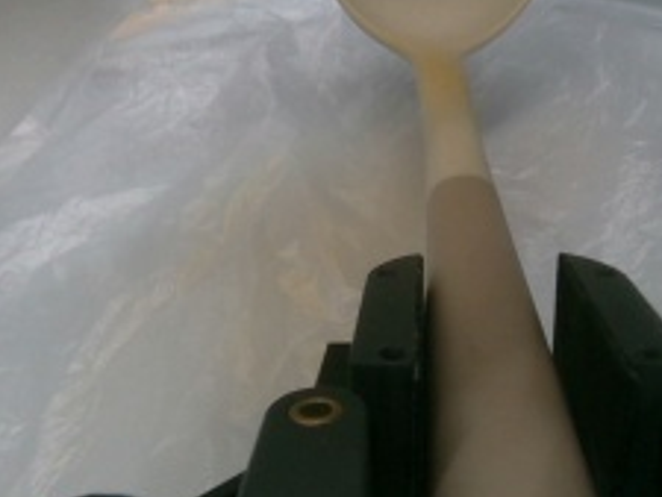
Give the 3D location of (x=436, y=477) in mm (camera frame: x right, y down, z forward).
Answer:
(13, 27, 74)

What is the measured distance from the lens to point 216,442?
156 millimetres

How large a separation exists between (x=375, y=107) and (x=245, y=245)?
8.4 cm

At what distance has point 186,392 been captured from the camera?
167 millimetres

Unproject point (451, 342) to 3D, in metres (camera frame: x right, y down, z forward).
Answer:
(0.017, 0.013, 0.090)

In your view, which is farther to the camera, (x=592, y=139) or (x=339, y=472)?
(x=592, y=139)

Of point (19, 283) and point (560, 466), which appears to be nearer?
point (560, 466)

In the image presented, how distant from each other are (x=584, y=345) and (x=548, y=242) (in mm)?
107

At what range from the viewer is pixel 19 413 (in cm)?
17.1

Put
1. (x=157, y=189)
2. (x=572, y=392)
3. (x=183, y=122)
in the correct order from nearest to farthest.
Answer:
(x=572, y=392) < (x=157, y=189) < (x=183, y=122)

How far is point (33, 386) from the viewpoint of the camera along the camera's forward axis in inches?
6.93

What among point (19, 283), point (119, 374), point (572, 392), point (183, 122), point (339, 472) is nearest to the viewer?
point (339, 472)

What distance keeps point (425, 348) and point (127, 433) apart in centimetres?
9.7

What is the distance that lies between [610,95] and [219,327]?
0.550ft

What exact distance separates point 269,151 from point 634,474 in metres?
0.187

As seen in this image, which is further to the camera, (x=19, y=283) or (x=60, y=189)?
(x=60, y=189)

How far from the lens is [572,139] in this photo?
219 millimetres

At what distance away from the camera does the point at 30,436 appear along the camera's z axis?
0.165 metres

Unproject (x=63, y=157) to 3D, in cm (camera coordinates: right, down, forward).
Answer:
(-9.6, -3.3, 24.9)

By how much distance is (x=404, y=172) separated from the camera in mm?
219

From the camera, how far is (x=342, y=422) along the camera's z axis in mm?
70

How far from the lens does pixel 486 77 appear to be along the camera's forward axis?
25.4 cm

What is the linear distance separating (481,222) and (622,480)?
6.5 cm
